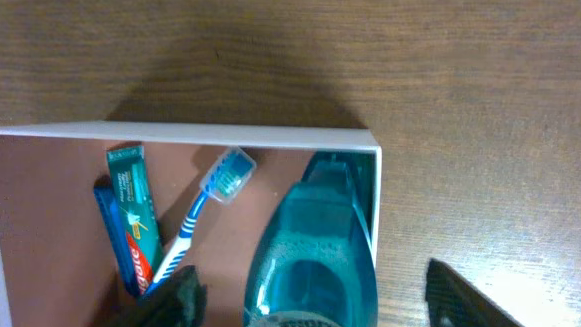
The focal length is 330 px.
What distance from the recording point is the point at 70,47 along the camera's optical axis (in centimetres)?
23.4

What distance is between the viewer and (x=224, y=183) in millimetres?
212

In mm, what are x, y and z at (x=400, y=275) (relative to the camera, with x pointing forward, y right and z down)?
(217, 75, 76)

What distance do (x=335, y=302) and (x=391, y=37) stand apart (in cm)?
16.7

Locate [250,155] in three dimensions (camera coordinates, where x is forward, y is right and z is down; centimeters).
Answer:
(21.9, -2.7, -0.5)

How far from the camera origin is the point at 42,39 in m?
0.238

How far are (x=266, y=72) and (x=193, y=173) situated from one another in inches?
3.40

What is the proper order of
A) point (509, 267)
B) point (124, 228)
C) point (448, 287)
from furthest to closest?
point (124, 228), point (509, 267), point (448, 287)

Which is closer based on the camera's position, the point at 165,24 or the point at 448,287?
the point at 448,287

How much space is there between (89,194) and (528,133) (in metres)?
0.287

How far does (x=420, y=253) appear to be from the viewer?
8.34 inches

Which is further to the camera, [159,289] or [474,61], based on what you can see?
[474,61]

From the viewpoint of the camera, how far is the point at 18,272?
18.0cm

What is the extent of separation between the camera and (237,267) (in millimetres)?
237

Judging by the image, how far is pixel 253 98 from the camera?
21.5cm

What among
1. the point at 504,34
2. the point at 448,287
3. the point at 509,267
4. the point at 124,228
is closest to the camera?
the point at 448,287

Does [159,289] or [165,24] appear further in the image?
[165,24]

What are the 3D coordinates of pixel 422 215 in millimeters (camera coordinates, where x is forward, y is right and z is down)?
(207, 86, 34)

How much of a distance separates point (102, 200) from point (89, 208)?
0.010 metres

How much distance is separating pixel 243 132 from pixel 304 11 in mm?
89

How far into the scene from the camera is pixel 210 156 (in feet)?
0.738

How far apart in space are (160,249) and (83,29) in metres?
0.164

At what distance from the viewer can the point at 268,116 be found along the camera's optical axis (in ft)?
0.706
